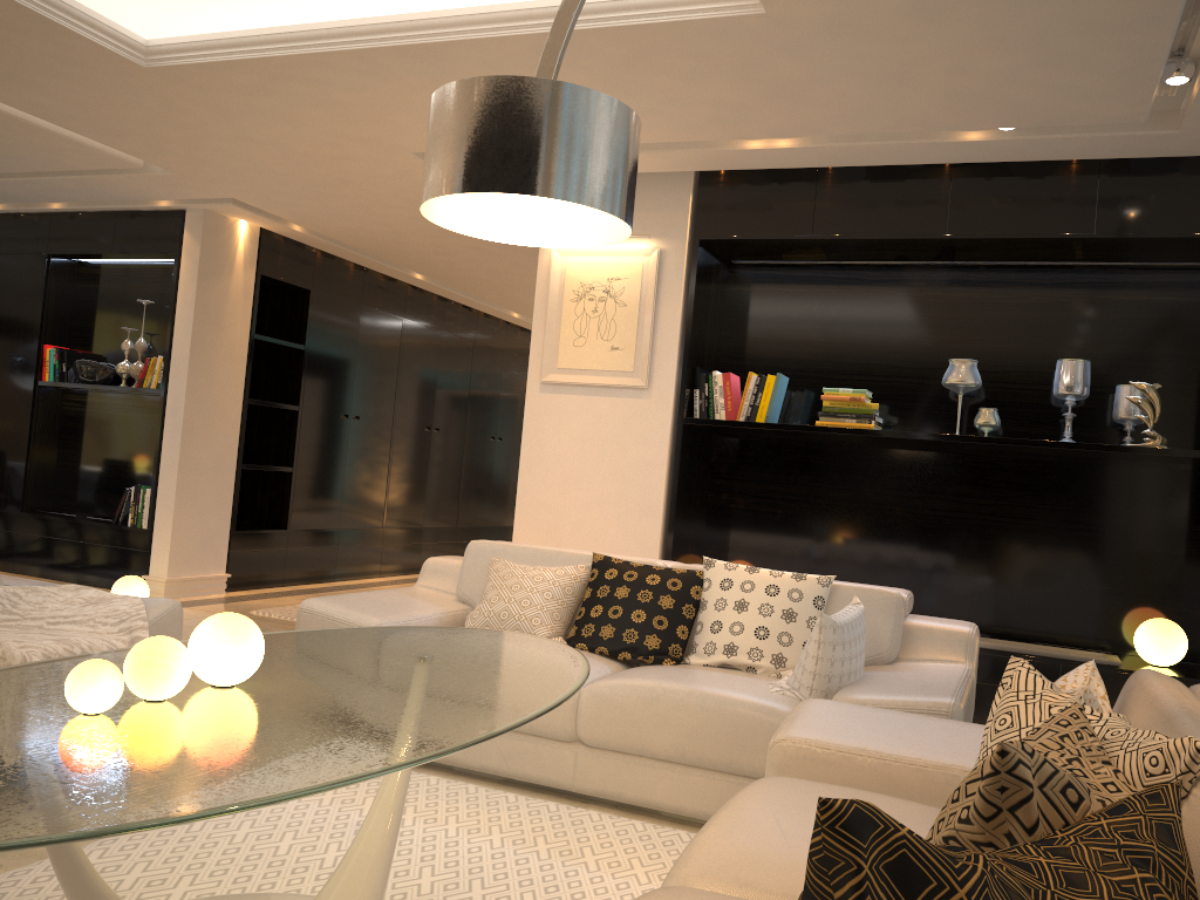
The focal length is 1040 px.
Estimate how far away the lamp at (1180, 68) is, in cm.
374.7
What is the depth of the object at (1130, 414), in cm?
483.6
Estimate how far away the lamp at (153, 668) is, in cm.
188.5
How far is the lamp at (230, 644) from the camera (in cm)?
204.6
